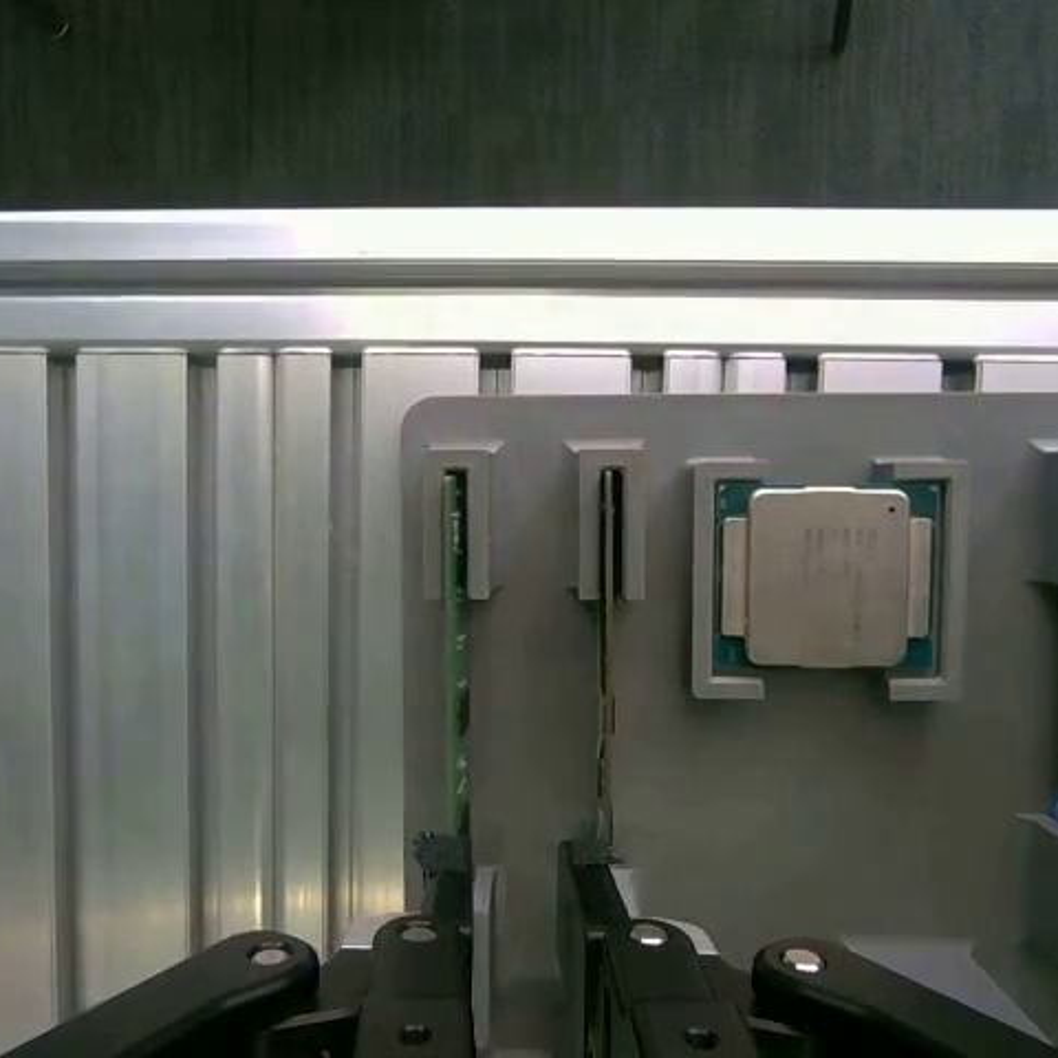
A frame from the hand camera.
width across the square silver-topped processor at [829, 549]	38 mm.
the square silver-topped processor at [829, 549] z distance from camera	206 mm.
